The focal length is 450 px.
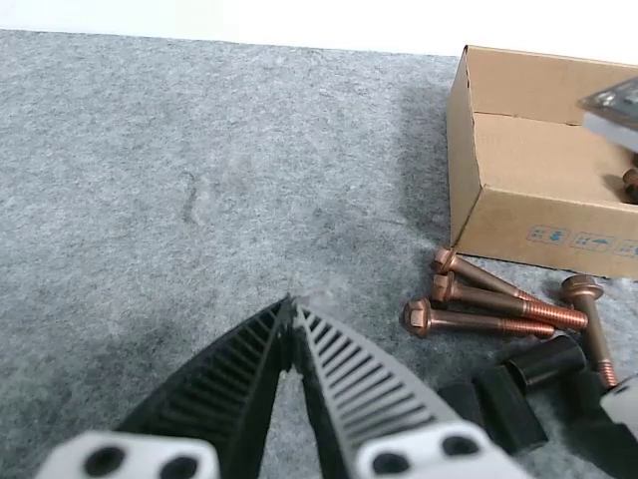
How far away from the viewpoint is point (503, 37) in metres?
0.40

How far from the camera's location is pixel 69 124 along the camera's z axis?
0.32 metres

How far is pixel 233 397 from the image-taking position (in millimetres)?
91

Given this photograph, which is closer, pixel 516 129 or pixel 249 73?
pixel 516 129

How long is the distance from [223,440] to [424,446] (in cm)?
3.4

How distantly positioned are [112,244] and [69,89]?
0.568 feet

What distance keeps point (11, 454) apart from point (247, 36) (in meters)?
0.36

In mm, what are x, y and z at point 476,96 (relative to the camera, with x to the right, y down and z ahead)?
(116, -108, 334)

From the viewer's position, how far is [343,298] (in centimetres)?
23.6

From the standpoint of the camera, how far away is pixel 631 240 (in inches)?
8.90

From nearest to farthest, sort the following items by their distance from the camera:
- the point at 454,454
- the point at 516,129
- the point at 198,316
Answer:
the point at 454,454 → the point at 198,316 → the point at 516,129

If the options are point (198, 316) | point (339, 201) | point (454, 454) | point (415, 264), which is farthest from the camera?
point (339, 201)

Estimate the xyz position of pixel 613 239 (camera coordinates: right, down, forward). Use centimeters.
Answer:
(14.9, -0.1, 22.8)

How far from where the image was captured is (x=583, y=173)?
12.04 inches

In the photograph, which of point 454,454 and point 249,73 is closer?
point 454,454

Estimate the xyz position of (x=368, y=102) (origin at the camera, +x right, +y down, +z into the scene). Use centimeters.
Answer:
(3.9, -11.1, 35.6)

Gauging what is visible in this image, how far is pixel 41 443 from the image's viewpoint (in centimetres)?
18.6

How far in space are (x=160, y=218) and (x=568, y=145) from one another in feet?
0.94

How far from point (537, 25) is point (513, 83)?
4.31 inches

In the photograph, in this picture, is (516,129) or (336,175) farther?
(516,129)

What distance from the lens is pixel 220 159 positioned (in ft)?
1.00

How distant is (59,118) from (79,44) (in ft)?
0.36

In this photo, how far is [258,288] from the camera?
0.24 m
